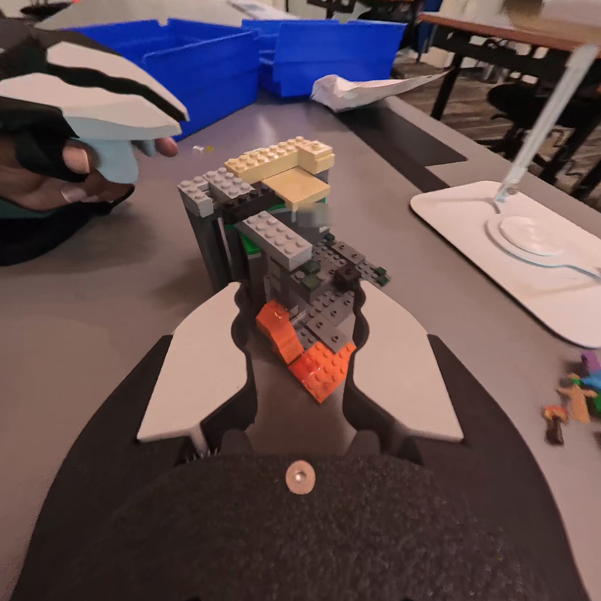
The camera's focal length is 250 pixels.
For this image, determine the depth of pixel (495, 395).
I'd estimate 17.3 cm.

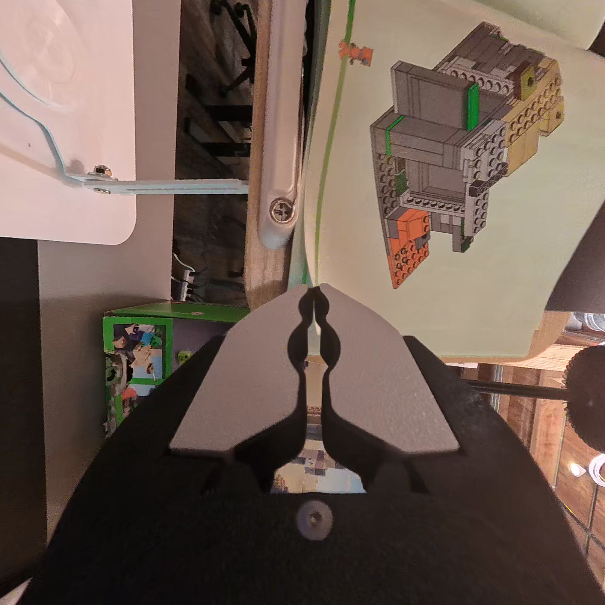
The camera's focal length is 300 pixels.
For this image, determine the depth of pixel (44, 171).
I'd estimate 20.3 cm.

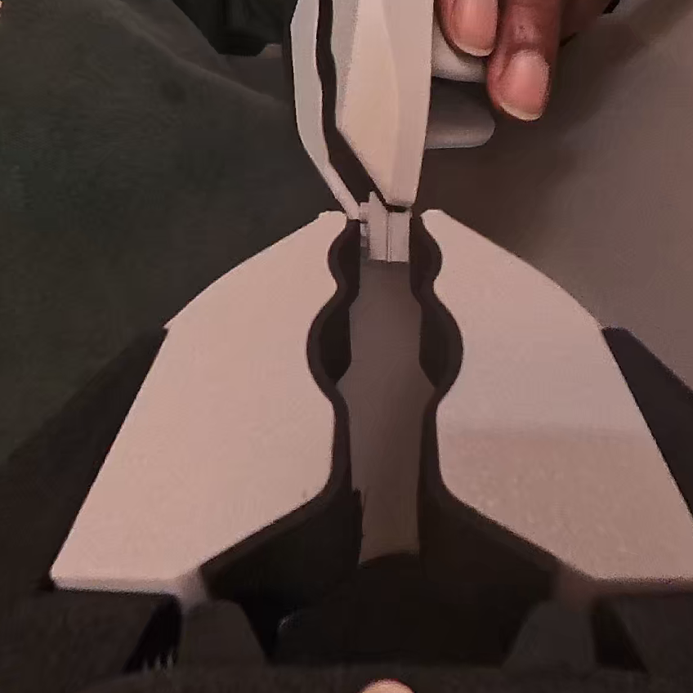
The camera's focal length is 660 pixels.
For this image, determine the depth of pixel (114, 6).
I'd estimate 27.3 cm.

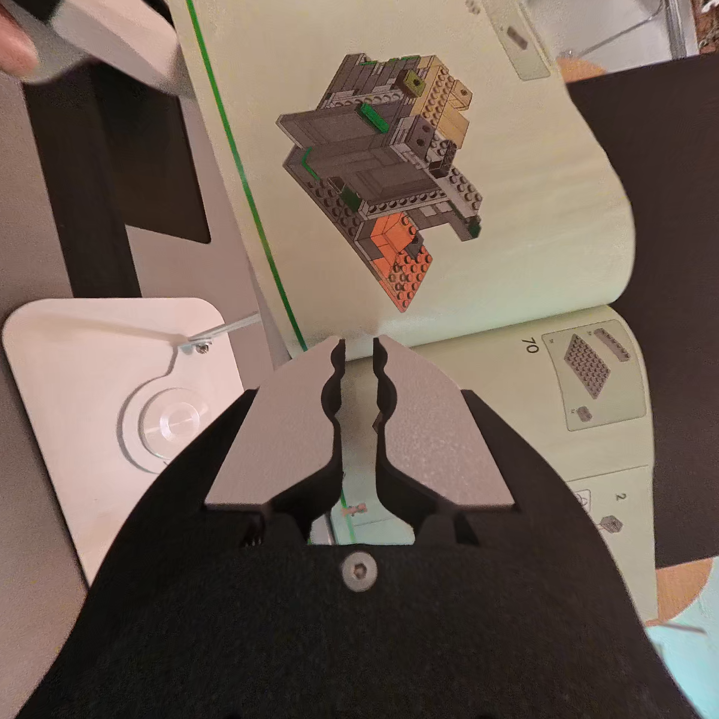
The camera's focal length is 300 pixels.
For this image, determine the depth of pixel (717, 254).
I'd estimate 16.9 cm.

